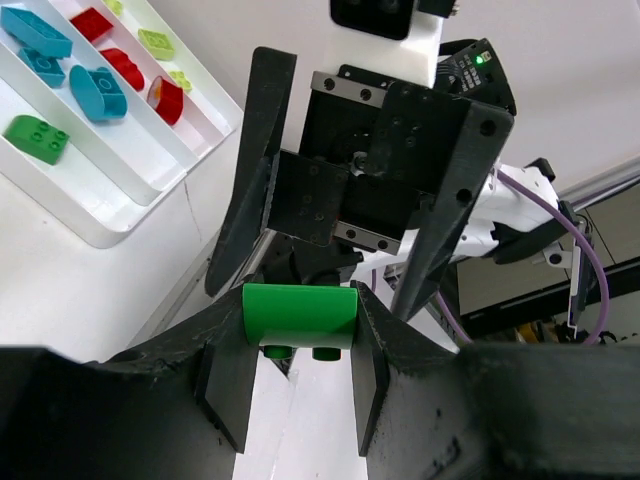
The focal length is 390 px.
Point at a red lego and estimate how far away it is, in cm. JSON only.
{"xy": [165, 97], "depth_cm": 50.4}
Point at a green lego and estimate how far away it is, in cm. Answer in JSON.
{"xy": [30, 134], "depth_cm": 37.6}
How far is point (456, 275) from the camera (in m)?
3.902
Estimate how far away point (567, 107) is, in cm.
60.8
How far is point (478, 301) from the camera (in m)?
3.537
